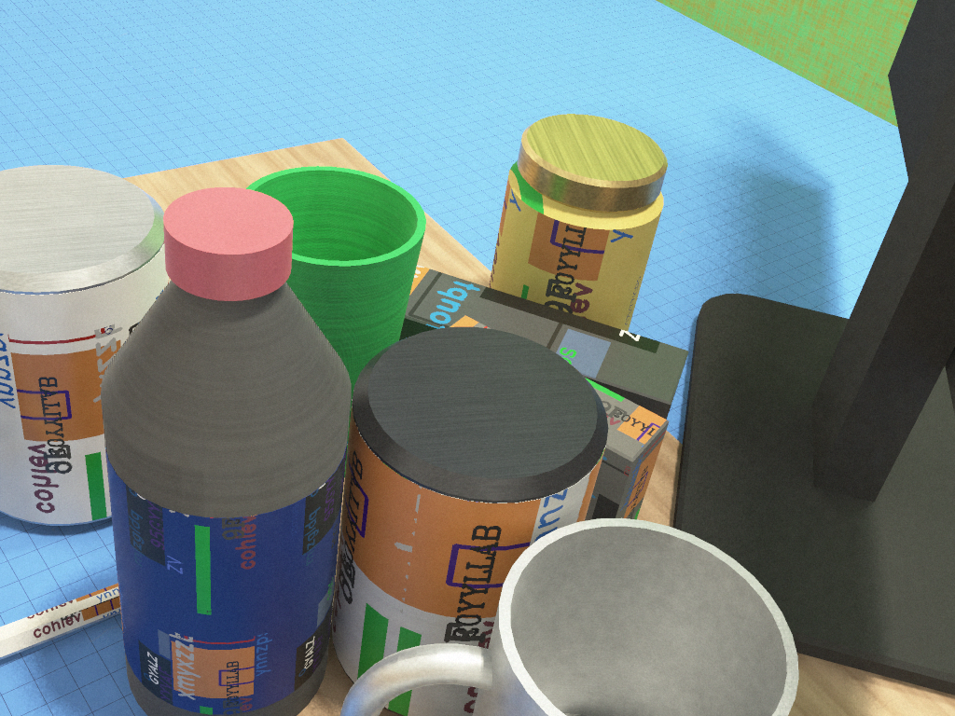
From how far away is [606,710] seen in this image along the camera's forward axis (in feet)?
1.16

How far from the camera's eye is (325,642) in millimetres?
345

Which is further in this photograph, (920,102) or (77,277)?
(920,102)

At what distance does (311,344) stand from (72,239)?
0.11 meters

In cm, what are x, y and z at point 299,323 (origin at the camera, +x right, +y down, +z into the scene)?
(-4.5, -0.9, 27.5)

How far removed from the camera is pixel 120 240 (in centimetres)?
34.8

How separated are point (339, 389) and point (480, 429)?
1.61 inches

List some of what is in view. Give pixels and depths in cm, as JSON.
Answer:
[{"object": "can", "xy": [453, 492], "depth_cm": 28.6}]

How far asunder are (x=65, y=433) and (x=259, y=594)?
109mm

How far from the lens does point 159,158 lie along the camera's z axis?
61.1 centimetres

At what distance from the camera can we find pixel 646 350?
1.475ft

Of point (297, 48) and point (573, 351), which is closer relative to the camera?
point (573, 351)

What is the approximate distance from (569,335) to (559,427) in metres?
0.15

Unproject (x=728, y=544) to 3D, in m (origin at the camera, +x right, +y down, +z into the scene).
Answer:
(0.096, 0.072, 0.420)

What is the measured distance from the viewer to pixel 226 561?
0.938ft

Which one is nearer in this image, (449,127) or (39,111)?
(39,111)

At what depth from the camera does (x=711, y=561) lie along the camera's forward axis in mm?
301

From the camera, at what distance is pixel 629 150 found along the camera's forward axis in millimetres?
464
